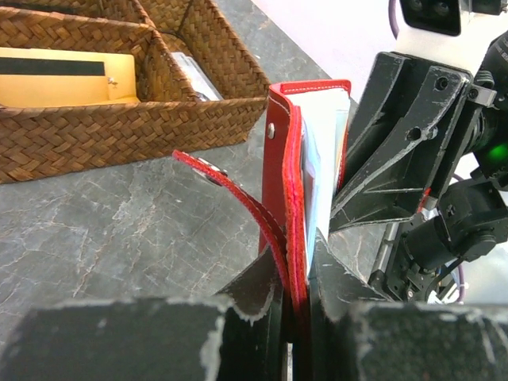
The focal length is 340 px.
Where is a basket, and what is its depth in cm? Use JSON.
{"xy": [25, 143], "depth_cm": 22.9}
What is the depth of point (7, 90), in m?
0.265
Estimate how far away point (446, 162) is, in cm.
23.4
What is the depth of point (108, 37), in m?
0.303
